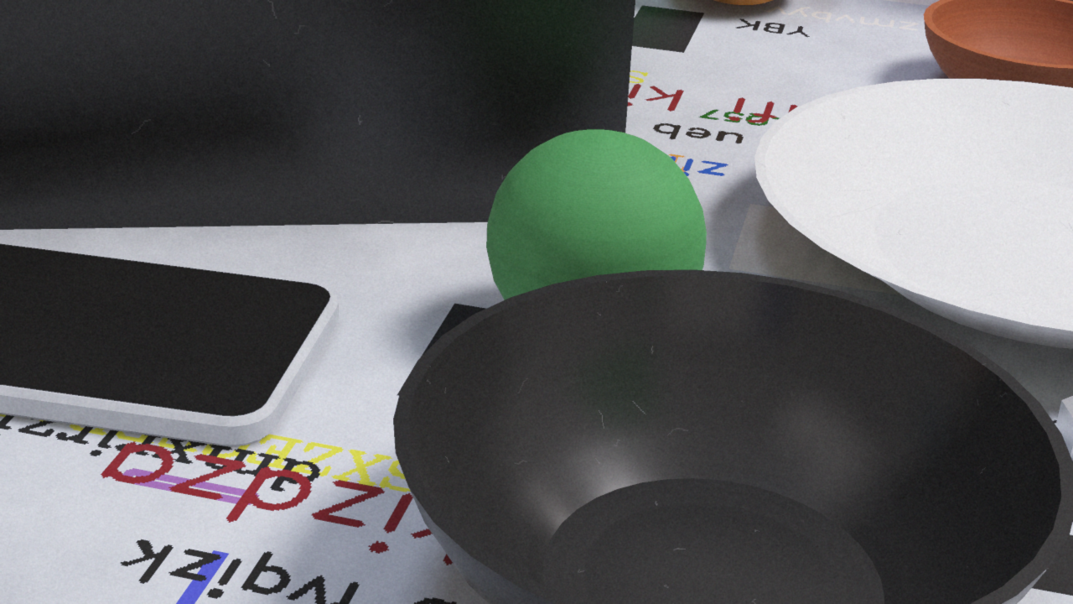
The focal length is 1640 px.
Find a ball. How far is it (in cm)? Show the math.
Location: (593, 213)
Edges: (487, 223), (694, 191)
Apparent size = sqrt((694 - 487)^2 + (223 - 191)^2) = 209 px
Real size ≈ 5.2 cm
Distance = focal length * real size / apparent size = 1640 * 5.2 / 209 = 40.8 cm
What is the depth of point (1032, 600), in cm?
34.7
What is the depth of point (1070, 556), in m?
0.360
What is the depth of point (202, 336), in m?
0.411
